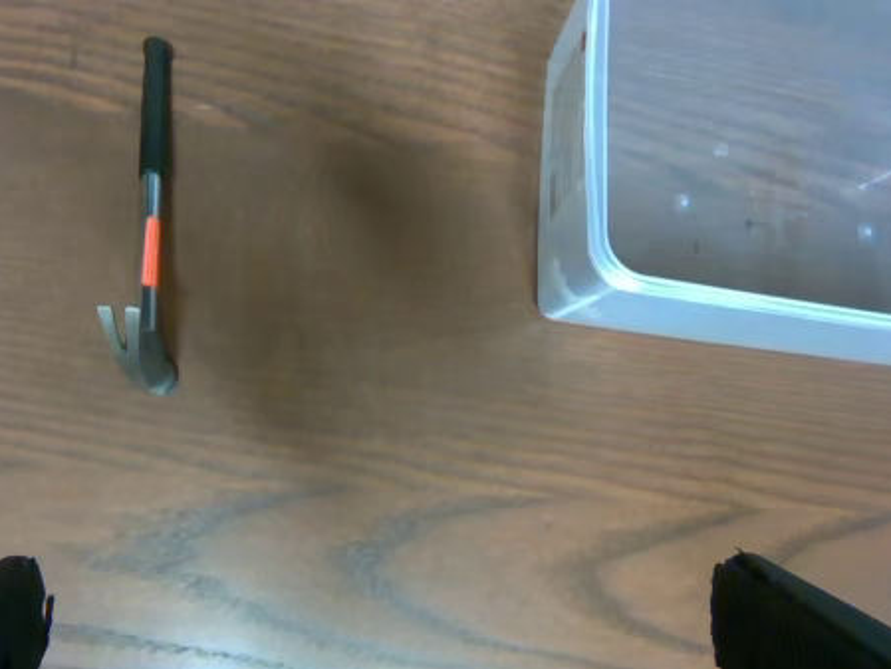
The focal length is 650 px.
> How far off is the container near <784, 171> from the fingertips in each gripper direction (millimeters)? No need to be exact. Digits only. Use signs: + is right and down and forward.
[231, -4, 325]
> How far forward of the tool tip is the hammer near <141, 354>, along the tool axis (millimeters)? No need to be exact. Digits only.
188
> If the gripper were to line up with the hammer near <141, 354>, would it shift left or right?
left
